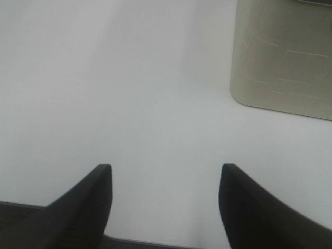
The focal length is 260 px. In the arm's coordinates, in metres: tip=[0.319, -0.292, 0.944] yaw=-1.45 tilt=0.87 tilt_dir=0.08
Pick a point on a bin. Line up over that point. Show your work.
Bin: pixel (285, 57)
Going straight down, the gripper lands at: (153, 229)
Gap right in the picture ≈ 0.150 m
Gap up in the picture ≈ 0.178 m
Picture right, in the arm's axes = (cos(yaw), sin(yaw)) = (cos(-1.45), sin(-1.45)) = (0.121, -0.993)
Picture up, in the arm's axes = (-sin(yaw), cos(yaw)) = (0.993, 0.121)
Move = gap right * picture right + gap up * picture up = 0.150 * (0.121, -0.993) + 0.178 * (0.993, 0.121) = (0.195, -0.127) m
Goal = tip + move = (0.319, -0.292) + (0.195, -0.127) = (0.514, -0.419) m
Distance to move = sqrt(0.195^2 + (-0.127)^2) = 0.233 m
Lined up to begin with (within 0.02 m)? 0.233 >= 0.02, so no
